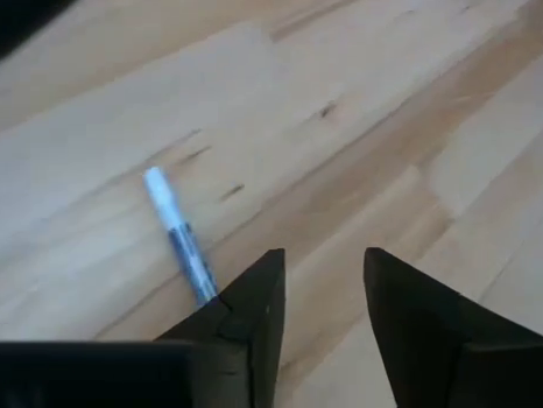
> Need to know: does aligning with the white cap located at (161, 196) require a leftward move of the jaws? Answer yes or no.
yes
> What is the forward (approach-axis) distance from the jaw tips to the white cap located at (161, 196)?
Something like 0.075 metres.
